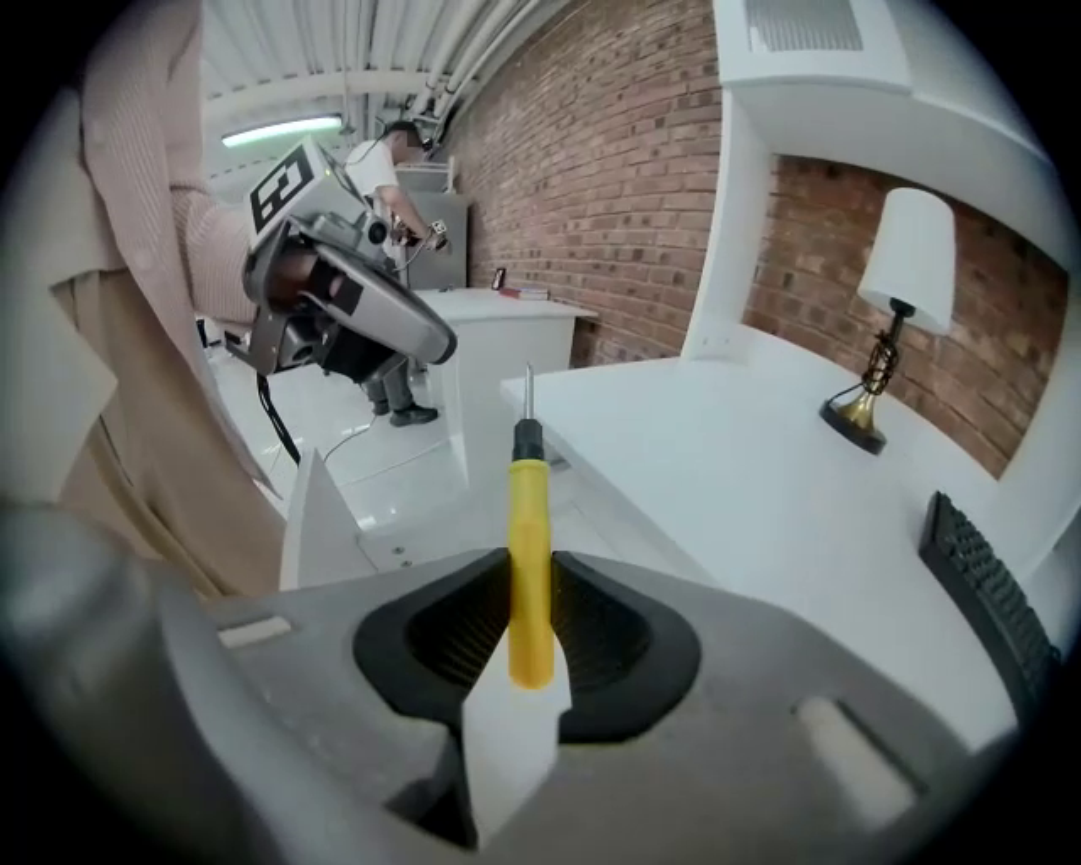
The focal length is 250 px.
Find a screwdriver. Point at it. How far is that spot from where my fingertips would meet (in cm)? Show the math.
Where the fingertips would meet: at (520, 550), depth ≈ 10.7 cm
Screwdriver: at (527, 527), depth ≈ 11.0 cm
Forward = object depth − fingertip depth = 11.0 − 10.7 = 0.3 cm
Right of the fingertips ≈ 0.3 cm
Down from the fingertips ≈ -0.9 cm
Straight-line distance = √(forward² + right² + down²) = √(0.3² + 0.3² + (-0.9)²) = 1.0 cm
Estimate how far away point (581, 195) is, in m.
0.83
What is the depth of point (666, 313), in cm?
72.1
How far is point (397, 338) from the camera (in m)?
0.14
